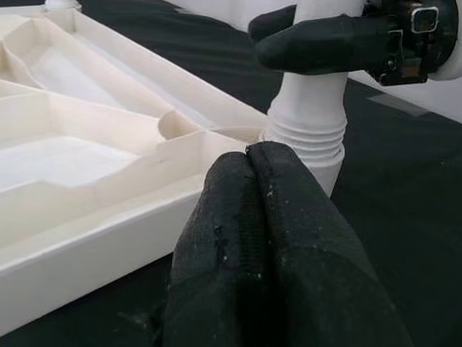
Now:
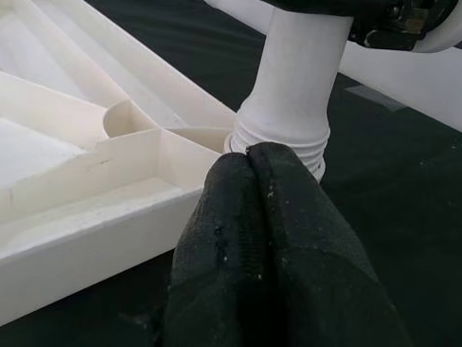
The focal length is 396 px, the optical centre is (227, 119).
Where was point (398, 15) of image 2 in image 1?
moved
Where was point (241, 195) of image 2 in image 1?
on the gripper
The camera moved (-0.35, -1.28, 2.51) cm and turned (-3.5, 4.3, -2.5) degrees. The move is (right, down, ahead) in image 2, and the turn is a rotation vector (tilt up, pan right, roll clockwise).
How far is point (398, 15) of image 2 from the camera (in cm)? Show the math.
Same point in image 1: it moved, so can't triangulate
Estimated depth ≈ 15.5 cm
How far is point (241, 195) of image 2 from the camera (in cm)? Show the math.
Same point in image 1: it moves with the camera, so can't triangulate
Estimated depth ≈ 7.3 cm
